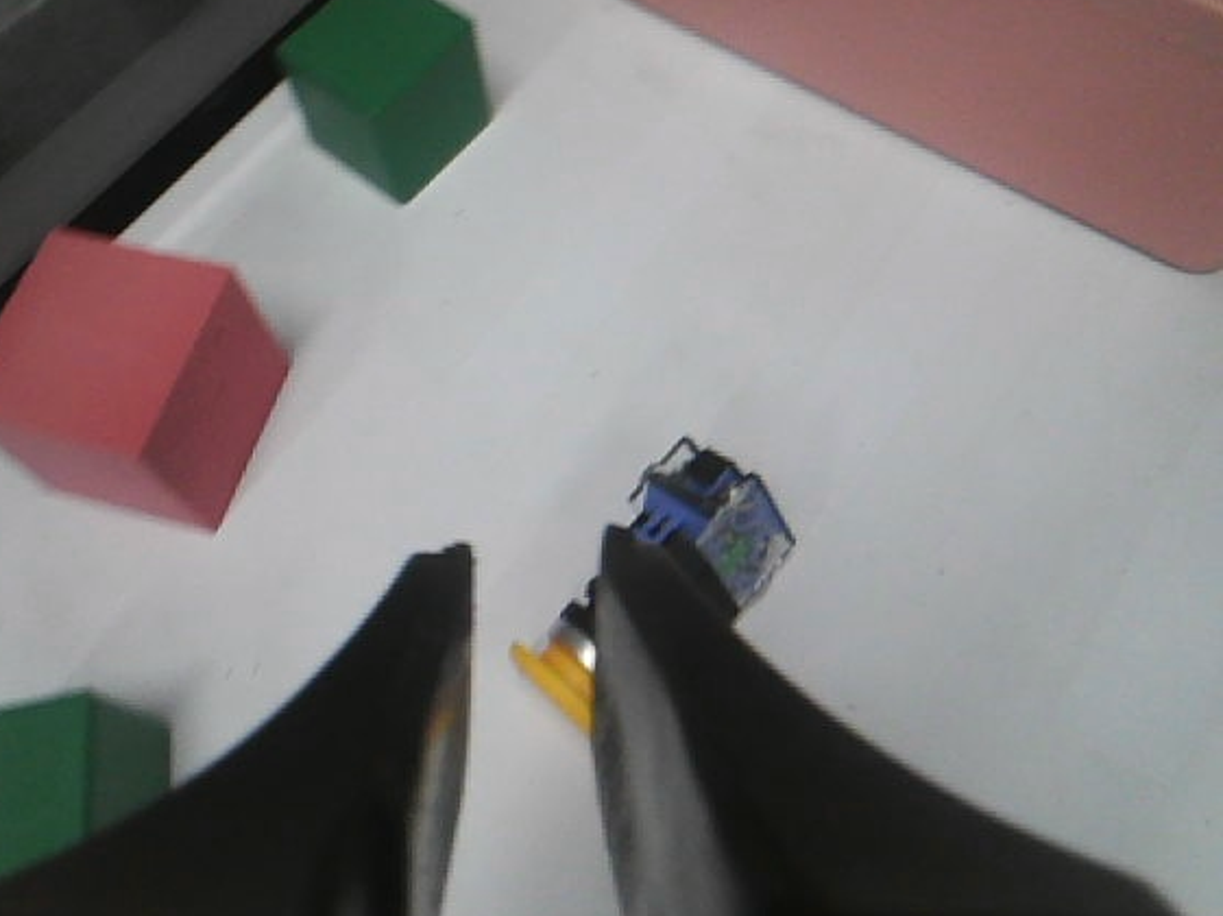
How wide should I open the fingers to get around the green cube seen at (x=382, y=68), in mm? 66 mm
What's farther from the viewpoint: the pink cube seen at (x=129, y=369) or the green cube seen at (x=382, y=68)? the green cube
